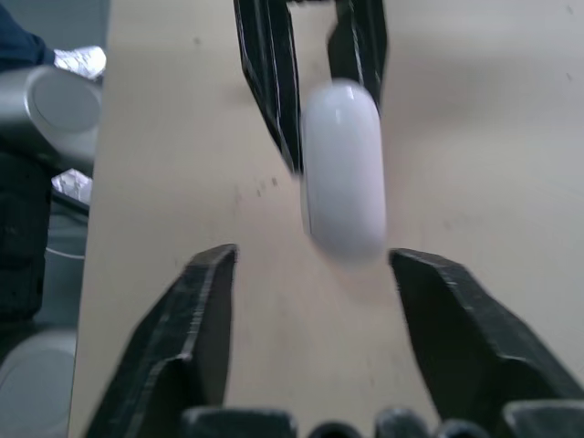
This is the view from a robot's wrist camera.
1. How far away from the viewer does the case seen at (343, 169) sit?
8.8 centimetres.
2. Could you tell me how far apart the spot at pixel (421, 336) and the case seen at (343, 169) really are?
Close to 4.4 centimetres.
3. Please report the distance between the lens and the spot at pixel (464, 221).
15.4 centimetres.
